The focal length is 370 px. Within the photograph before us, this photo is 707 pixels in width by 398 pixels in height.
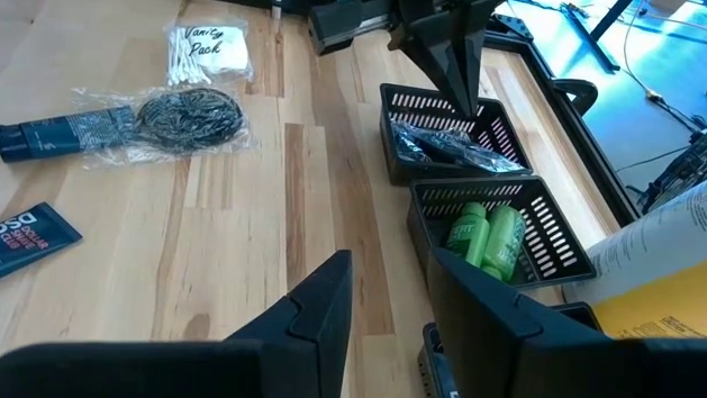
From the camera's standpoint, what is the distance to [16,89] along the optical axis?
1.125 feet

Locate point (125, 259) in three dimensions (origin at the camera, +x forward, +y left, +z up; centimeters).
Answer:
(28.1, 17.5, -4.6)

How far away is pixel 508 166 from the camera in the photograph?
0.354 metres

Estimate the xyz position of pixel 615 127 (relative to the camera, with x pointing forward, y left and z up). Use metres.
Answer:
(2.195, -1.620, 0.442)

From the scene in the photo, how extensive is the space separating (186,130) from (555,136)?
0.480m

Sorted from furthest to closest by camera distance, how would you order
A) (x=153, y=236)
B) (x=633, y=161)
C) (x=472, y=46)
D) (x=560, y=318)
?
1. (x=633, y=161)
2. (x=153, y=236)
3. (x=472, y=46)
4. (x=560, y=318)

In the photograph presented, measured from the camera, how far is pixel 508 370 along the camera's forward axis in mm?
60

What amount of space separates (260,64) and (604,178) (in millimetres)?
464

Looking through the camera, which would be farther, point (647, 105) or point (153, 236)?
point (647, 105)

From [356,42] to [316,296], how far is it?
51.4cm

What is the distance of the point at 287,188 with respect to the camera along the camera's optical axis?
1.162 feet

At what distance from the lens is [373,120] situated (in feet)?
1.438

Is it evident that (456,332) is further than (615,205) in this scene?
No

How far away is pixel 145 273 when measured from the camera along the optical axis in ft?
0.914

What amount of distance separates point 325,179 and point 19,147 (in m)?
0.249

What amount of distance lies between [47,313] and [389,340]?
0.244 m

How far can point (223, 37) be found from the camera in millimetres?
417

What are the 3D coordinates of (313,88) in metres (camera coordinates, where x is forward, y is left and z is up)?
(0.444, 0.049, 0.135)

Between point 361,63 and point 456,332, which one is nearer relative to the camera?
point 456,332

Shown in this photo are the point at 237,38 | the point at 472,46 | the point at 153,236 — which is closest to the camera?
the point at 472,46

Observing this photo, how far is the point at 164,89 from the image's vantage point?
0.384 metres

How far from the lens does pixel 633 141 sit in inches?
84.96

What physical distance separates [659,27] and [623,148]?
2287mm
